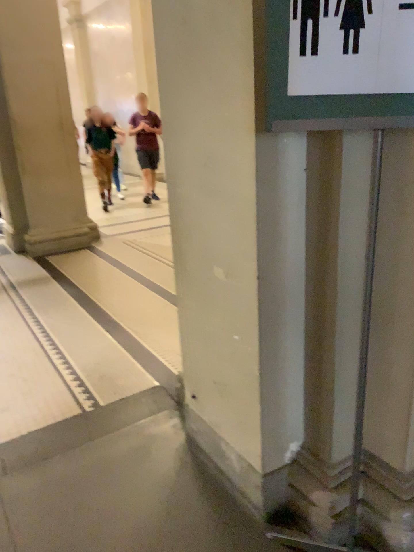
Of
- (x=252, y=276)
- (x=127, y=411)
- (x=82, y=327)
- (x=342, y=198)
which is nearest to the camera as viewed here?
(x=342, y=198)

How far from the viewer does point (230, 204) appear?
1.47 m

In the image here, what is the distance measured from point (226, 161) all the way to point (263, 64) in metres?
0.31

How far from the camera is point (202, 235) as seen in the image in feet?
5.43

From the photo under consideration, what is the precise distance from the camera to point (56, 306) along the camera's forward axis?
3826mm

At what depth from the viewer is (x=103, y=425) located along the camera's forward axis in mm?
2336

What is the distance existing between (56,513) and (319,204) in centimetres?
156

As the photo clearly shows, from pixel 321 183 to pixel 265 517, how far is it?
126cm

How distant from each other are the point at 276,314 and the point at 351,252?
1.04 feet

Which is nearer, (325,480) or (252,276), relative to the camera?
(252,276)

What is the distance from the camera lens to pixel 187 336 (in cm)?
194

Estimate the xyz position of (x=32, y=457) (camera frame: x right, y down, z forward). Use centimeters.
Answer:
(-82, 85, 215)

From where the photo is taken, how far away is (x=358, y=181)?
135 centimetres

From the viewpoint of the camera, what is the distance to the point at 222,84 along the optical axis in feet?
4.48

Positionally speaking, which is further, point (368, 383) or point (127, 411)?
point (127, 411)

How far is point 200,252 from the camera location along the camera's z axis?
169 centimetres

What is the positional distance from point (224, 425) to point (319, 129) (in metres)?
1.22

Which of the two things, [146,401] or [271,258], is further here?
[146,401]

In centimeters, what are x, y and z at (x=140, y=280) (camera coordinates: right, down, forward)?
(-63, 6, 433)

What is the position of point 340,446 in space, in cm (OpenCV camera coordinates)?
(45, 58, 156)

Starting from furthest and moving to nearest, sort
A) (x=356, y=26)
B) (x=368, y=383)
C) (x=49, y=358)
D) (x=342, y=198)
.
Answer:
1. (x=49, y=358)
2. (x=368, y=383)
3. (x=342, y=198)
4. (x=356, y=26)

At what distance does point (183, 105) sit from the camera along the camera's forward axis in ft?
5.13

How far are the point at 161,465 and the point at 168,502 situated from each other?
0.22 m
